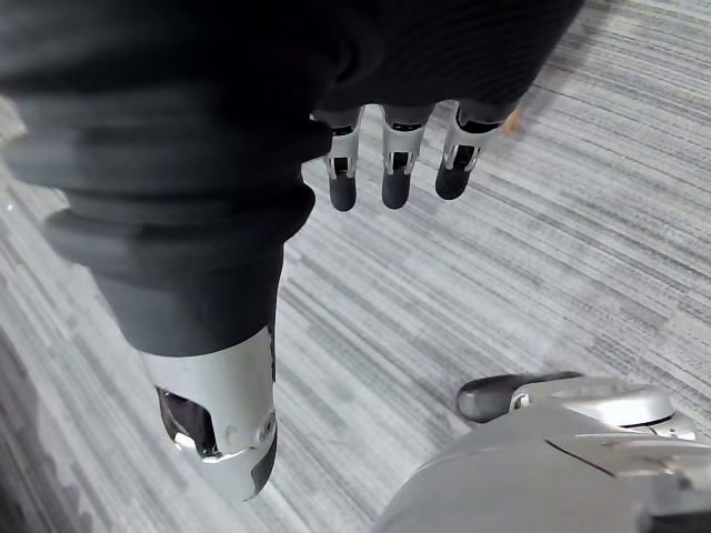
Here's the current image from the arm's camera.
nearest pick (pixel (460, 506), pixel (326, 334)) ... pixel (460, 506)
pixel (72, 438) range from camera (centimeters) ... 85
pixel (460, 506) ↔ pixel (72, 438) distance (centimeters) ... 108
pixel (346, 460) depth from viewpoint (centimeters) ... 60
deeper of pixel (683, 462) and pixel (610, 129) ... pixel (610, 129)
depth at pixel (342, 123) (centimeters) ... 13
